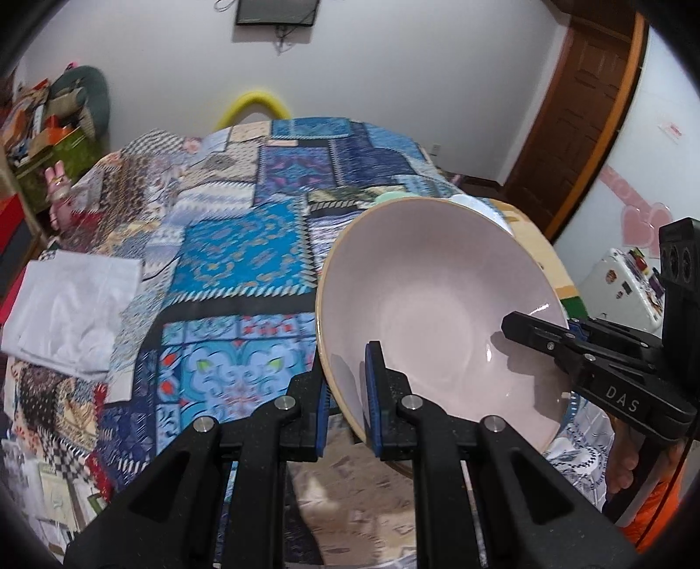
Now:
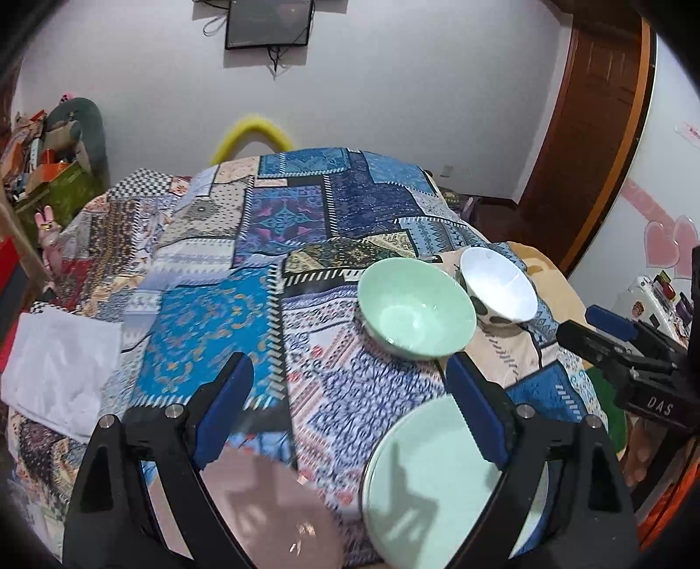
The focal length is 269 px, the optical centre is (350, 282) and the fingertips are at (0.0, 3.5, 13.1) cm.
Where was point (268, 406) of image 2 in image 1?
[303, 292]
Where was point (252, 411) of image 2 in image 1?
[289, 296]
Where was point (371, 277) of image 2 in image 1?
[384, 202]
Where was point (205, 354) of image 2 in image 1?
[245, 256]
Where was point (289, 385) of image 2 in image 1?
[319, 278]
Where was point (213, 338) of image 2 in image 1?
[251, 245]
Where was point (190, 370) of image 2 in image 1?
[231, 268]
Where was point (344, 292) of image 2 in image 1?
[360, 215]
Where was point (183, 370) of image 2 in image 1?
[224, 268]
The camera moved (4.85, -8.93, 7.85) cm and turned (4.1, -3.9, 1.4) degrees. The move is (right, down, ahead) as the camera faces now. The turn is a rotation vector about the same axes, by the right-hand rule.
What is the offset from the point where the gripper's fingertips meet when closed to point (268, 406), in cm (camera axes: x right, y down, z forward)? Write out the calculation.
Same point in image 1: (303, 292)
Lens distortion: too large to triangulate
Depth by eye ≈ 24.3 cm
Right of the camera ≈ -8.3 cm
Down from the camera ≈ 12.5 cm
From the fingertips = (right, down, depth) − fingertips = (-8.3, 12.5, 24.3) − (0.0, 3.5, 13.1) = (-8.3, 9.0, 11.2) cm
If I closed now, would that point be between the fingertips? no
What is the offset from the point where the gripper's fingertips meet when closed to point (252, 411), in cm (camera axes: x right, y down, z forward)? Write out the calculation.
Same point in image 1: (289, 296)
Lens distortion: too large to triangulate
Depth by eye ≈ 23.6 cm
Right of the camera ≈ -9.9 cm
Down from the camera ≈ 12.9 cm
From the fingertips = (right, down, depth) − fingertips = (-9.9, 12.9, 23.6) − (0.0, 3.5, 13.1) = (-9.9, 9.4, 10.5) cm
If I closed now, would that point be between the fingertips? no
